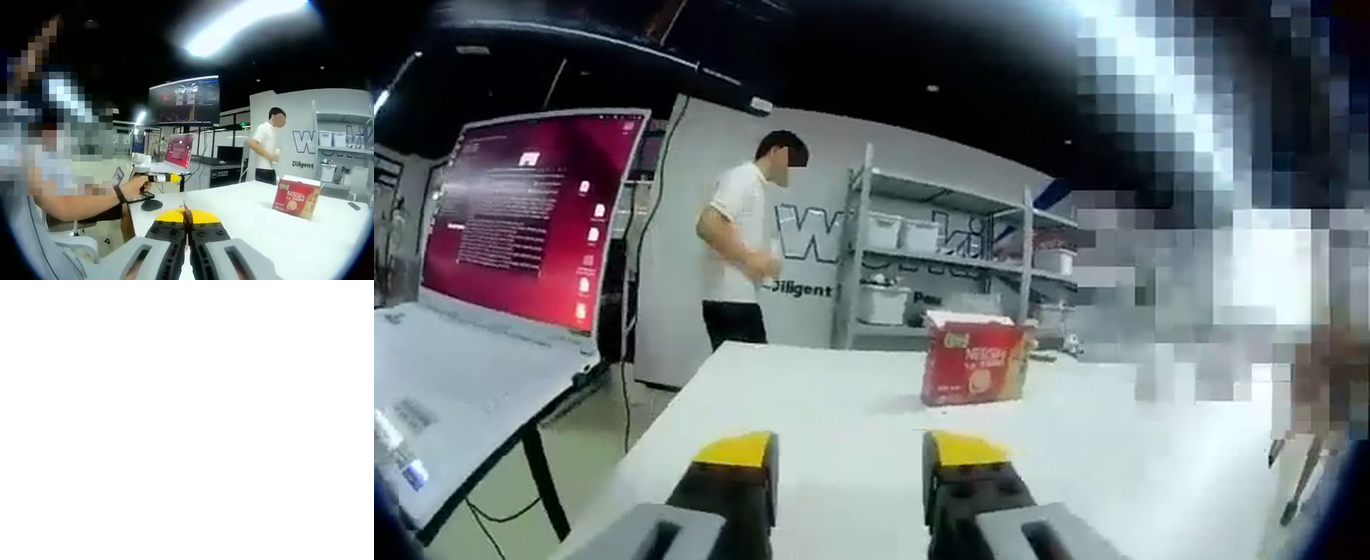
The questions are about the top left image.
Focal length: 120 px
I need the actual distance from the large monitor near [183, 101] to the table near [257, 222], not the on-screen one. No need to be exact.
approximately 32 inches
Measure the straight-line distance from the spot at [240, 130] to the spot at [267, 106]. No need to be exact.
approximately 58 inches
The table near [257, 222] vs the large monitor near [183, 101]: is the first one farther from the camera?
no
So how much further back is the spot at [267, 106] than the spot at [172, 105], then? No need to be exact.
approximately 59 inches
Check which of the spot at [229, 206] and the spot at [240, 130] is farther from the camera.
the spot at [240, 130]
In terms of distance from the camera, by what margin does the spot at [286, 112] exceed the spot at [115, 198]? No need to be exact.
approximately 66 inches
What's the length of the vector from the spot at [266, 207] to the spot at [286, 112]? No need to be exact.
approximately 104 inches
How long would a straight line from the spot at [115, 198] to the spot at [172, 105] be? No need to be exact.
approximately 28 inches
